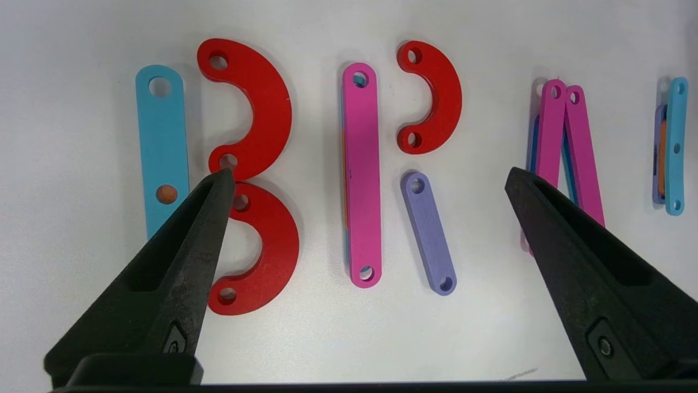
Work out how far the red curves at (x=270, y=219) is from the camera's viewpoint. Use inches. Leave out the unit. 7.5
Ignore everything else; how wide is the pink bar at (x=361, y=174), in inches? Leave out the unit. 0.8
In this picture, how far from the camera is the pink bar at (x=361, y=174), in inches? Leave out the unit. 8.1
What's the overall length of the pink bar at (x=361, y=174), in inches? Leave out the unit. 5.2
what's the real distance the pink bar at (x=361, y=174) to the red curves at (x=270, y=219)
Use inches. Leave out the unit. 2.3
